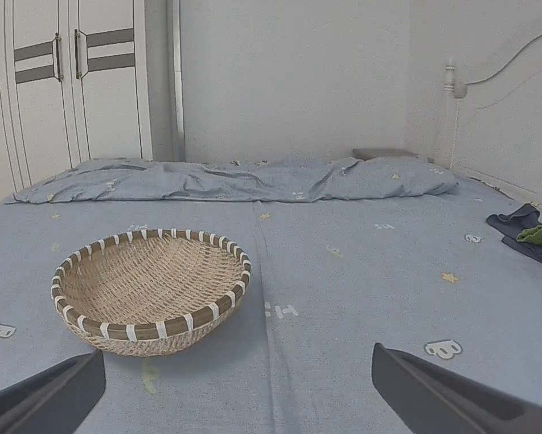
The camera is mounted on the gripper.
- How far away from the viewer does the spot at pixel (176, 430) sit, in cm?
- 23.4 cm from the camera.
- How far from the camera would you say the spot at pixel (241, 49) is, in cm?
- 166.6 cm.
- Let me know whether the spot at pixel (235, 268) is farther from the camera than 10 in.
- Yes
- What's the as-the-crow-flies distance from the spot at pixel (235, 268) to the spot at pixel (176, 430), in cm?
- Just about 23.8 cm.
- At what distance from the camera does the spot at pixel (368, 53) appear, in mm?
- Its depth is about 1762 mm.
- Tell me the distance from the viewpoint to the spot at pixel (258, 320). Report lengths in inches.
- It's roughly 15.5 in from the lens.
